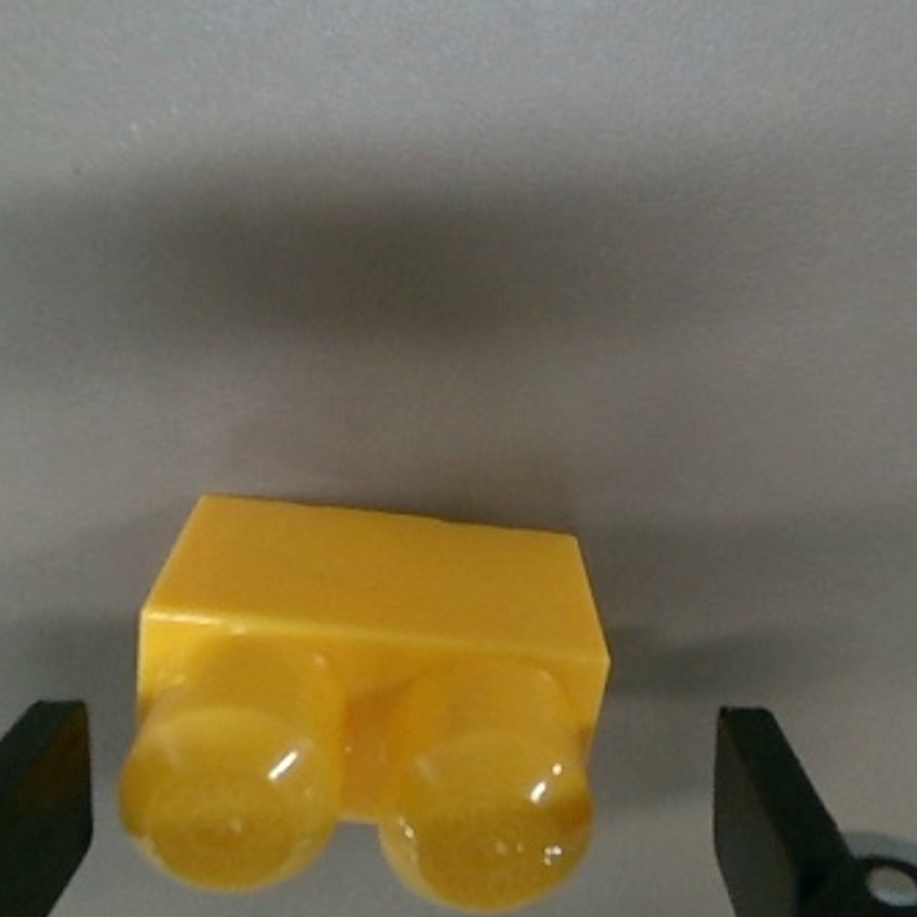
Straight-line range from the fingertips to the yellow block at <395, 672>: 0.032 m.
